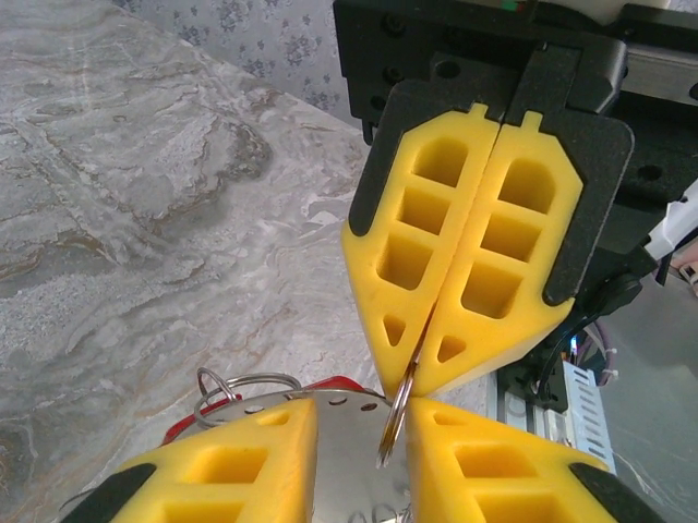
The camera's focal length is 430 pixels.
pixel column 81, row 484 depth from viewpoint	0.225 metres
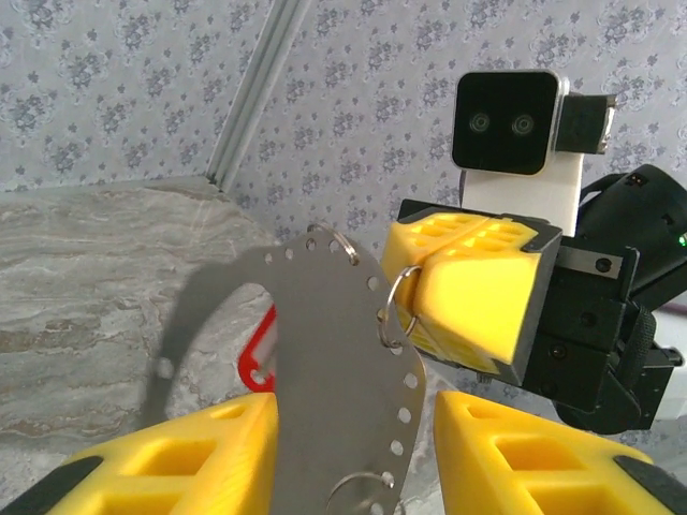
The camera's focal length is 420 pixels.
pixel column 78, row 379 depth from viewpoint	0.393 metres
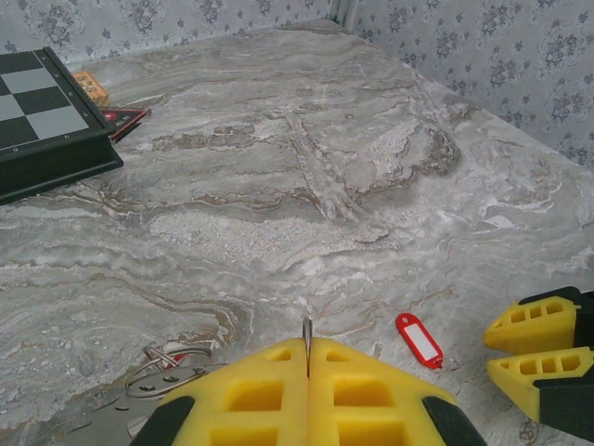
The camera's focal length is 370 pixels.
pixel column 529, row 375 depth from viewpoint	0.224 metres
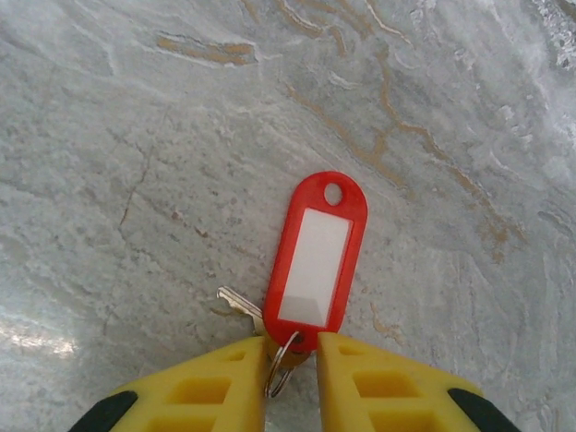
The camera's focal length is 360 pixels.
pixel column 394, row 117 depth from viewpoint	0.104 metres
